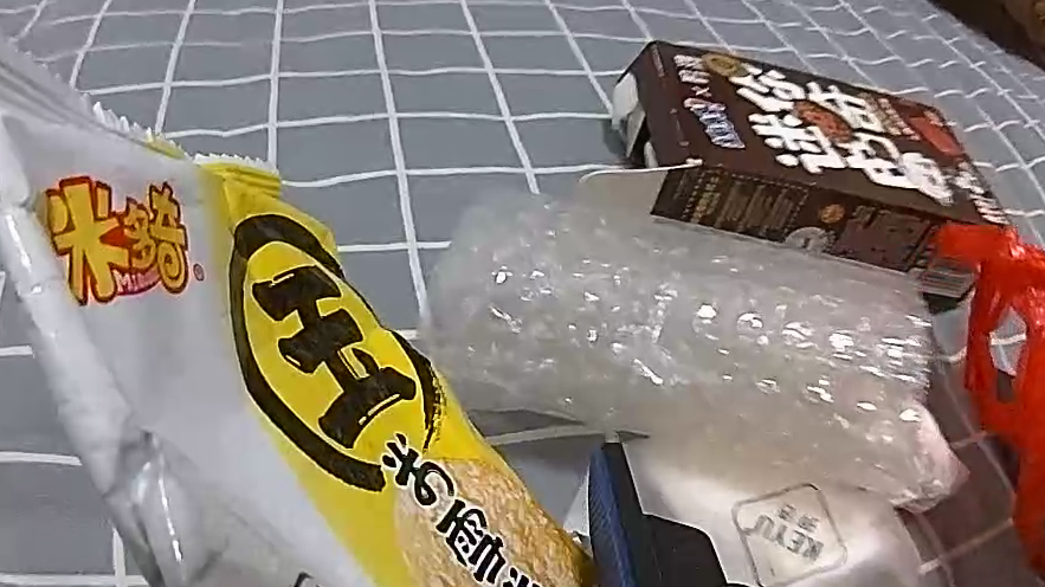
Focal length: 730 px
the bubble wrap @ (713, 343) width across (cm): 5.9
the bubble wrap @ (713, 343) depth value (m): 0.174
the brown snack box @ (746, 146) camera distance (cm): 23.7
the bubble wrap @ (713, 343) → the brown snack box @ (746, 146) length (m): 0.095
